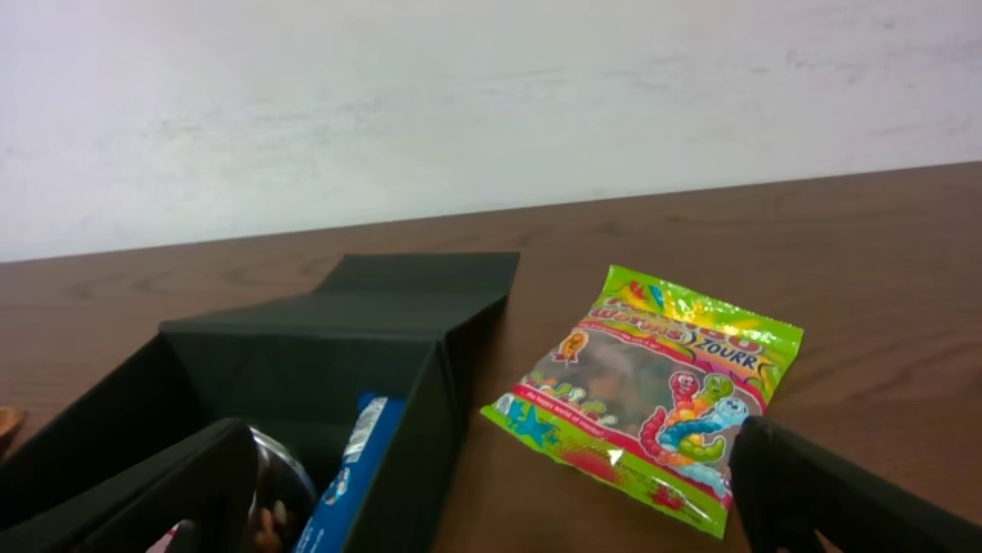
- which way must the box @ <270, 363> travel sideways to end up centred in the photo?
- right
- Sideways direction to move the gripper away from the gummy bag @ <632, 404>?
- left
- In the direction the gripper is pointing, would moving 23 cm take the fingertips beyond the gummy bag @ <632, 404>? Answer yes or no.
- yes
